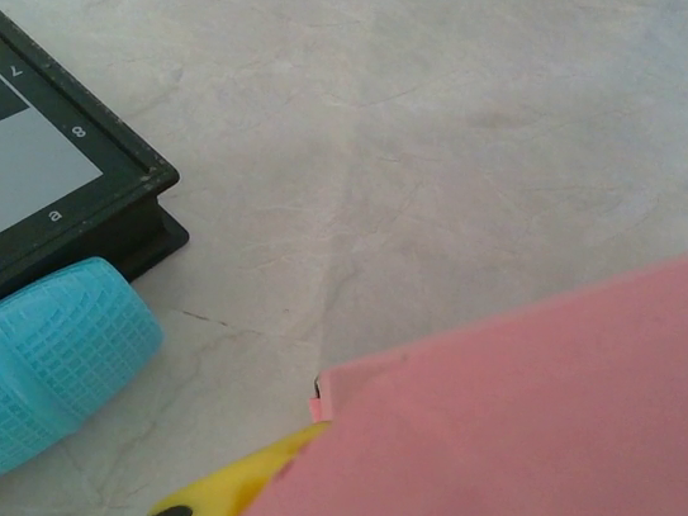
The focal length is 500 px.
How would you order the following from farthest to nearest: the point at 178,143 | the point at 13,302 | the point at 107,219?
the point at 178,143 → the point at 107,219 → the point at 13,302

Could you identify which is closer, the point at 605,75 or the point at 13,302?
the point at 13,302

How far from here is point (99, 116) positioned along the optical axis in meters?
0.178

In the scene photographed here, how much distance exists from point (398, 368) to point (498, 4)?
0.915 ft

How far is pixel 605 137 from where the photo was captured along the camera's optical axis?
289 mm

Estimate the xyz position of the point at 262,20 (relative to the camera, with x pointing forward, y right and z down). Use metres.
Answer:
(0.290, -0.047, -0.138)

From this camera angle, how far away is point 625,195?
26.6 centimetres

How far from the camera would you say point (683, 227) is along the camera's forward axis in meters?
0.262

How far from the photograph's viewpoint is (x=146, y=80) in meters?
0.250

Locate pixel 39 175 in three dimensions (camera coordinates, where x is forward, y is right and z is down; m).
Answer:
(0.163, -0.100, -0.027)

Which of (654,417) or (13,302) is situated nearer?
(13,302)

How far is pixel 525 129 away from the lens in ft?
0.921

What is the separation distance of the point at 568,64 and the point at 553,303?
0.602 feet

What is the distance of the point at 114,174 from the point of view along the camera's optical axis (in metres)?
0.169

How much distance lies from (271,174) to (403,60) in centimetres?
12.1

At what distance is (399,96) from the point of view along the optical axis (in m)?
0.277

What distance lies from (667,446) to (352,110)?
20.7cm

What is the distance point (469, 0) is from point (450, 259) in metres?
0.215

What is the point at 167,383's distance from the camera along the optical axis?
0.176 m

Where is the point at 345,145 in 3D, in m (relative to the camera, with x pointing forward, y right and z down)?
(0.250, 0.001, -0.056)

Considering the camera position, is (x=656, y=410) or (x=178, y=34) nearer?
(x=656, y=410)

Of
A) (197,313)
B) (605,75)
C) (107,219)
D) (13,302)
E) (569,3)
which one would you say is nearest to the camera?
(13,302)

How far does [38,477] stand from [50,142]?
11.0cm
